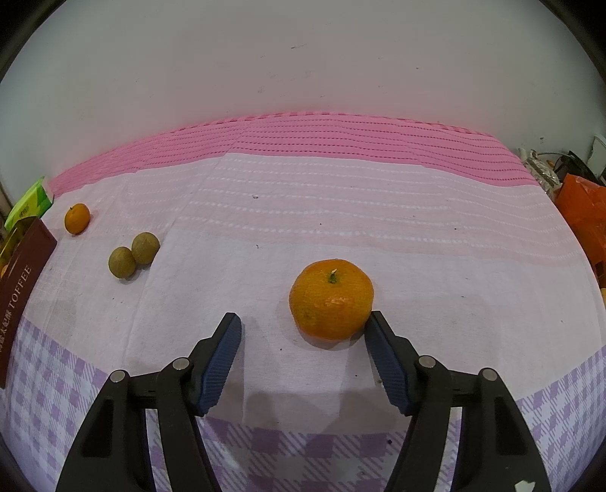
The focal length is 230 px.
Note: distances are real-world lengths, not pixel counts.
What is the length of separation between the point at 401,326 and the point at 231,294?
0.101m

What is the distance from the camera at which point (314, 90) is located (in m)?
0.301

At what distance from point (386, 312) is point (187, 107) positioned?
1.421 ft

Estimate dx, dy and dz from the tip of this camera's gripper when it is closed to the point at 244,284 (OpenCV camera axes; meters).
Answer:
(-0.035, -0.020, 0.010)

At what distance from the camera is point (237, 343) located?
0.351 ft

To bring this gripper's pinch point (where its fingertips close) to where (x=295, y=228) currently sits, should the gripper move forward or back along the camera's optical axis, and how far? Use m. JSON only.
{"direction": "forward", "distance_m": 0.039}

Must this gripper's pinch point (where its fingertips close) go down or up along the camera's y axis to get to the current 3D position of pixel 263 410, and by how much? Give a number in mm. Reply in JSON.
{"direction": "down", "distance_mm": 38}

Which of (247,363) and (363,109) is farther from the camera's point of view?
(363,109)

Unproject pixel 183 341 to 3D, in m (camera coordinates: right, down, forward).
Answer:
(-0.066, 0.048, 0.113)

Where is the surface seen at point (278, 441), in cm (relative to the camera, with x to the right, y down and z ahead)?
(-1.0, 8.7, 8.4)

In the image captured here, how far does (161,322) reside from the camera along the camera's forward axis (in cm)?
11.8

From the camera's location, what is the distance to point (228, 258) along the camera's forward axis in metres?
0.151

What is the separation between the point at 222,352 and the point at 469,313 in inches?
5.66

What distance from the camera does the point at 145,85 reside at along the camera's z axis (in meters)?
0.267

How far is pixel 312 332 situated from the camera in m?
0.105

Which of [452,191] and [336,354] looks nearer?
[336,354]

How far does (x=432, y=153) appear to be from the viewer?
251 millimetres

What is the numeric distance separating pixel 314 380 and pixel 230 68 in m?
0.415

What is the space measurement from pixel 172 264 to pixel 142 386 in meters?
0.101

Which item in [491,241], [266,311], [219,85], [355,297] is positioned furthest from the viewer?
[219,85]

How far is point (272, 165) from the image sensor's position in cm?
22.5

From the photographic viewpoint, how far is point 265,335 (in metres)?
0.119

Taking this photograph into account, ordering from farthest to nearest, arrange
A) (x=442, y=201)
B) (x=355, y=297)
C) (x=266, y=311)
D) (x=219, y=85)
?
(x=219, y=85), (x=442, y=201), (x=266, y=311), (x=355, y=297)

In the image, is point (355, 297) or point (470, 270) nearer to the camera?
point (355, 297)

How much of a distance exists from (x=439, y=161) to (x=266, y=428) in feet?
1.029

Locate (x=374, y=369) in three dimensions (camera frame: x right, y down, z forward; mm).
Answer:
(37, 58, 106)

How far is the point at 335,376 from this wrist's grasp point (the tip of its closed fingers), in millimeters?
37
